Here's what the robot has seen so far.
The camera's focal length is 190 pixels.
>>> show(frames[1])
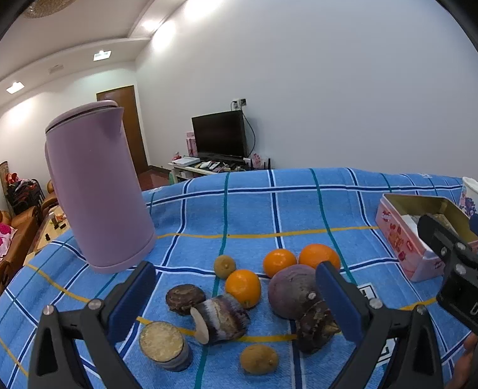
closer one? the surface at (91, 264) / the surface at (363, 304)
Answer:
the surface at (363, 304)
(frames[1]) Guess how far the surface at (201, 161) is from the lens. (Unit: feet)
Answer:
7.1 ft
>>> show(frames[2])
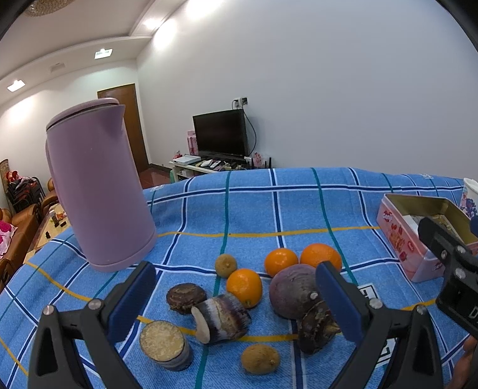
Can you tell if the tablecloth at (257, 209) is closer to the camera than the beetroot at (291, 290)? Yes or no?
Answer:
no
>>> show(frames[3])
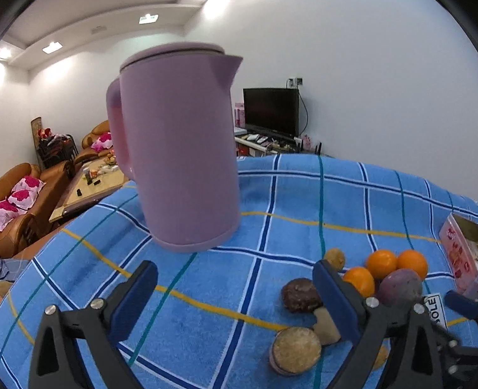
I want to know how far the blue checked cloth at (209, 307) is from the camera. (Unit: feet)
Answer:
0.5 ft
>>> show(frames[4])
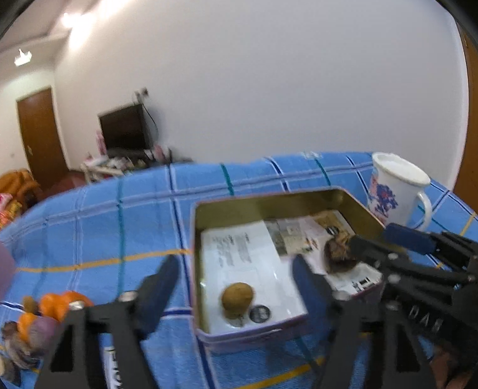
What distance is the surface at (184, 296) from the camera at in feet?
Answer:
0.5 ft
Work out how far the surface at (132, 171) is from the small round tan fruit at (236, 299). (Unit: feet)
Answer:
5.0 ft
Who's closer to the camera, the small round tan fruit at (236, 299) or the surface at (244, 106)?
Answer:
the small round tan fruit at (236, 299)
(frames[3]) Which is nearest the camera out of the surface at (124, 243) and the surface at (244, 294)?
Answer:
the surface at (244, 294)
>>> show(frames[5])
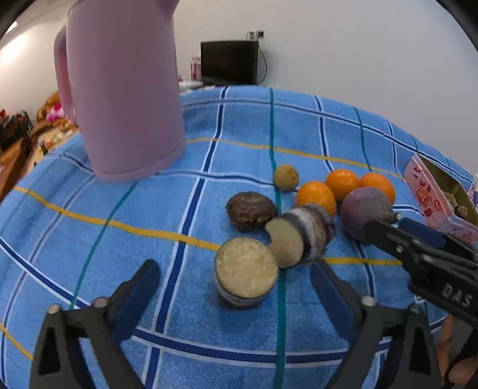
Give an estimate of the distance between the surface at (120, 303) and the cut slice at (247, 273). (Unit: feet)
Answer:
0.2 ft
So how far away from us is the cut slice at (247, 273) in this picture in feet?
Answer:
0.3 ft
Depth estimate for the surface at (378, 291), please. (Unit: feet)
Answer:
0.4 ft
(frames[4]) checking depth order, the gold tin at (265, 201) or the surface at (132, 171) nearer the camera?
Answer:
the gold tin at (265, 201)
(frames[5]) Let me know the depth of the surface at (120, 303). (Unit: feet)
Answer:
0.2 ft
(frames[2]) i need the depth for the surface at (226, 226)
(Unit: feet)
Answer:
1.0 ft
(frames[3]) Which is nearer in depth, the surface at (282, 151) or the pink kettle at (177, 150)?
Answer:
the pink kettle at (177, 150)
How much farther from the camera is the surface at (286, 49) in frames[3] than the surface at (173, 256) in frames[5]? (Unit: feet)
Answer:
4.3 ft
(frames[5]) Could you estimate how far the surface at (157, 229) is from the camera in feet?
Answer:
0.5 ft
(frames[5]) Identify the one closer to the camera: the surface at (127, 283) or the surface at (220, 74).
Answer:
the surface at (127, 283)
